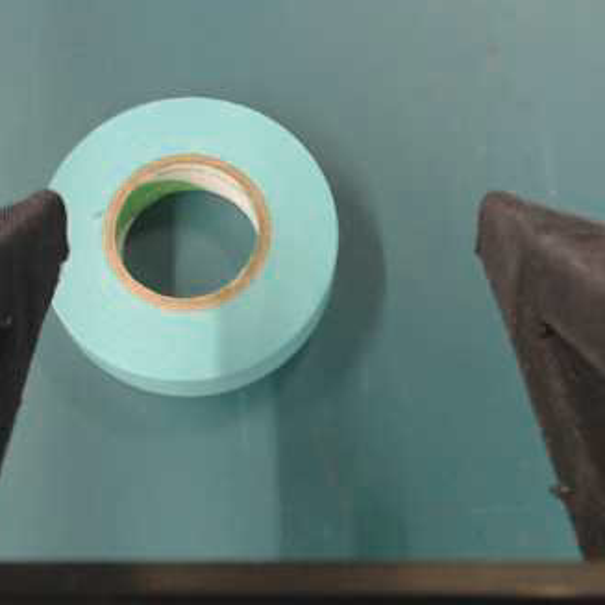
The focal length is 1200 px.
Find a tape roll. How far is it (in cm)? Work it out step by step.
Location: (206, 345)
Endpoints: (190, 98), (199, 394)
Size in pixels = √((199 − 190)² + (394 − 98)²) = 296 px
Real size ≈ 5.5 cm
Depth = focal length × real size ÷ size in pixels = 1200 × 5.5 ÷ 296 = 22.3 cm
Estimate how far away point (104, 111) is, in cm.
23.5
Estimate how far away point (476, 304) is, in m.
0.217
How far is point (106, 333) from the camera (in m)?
0.205
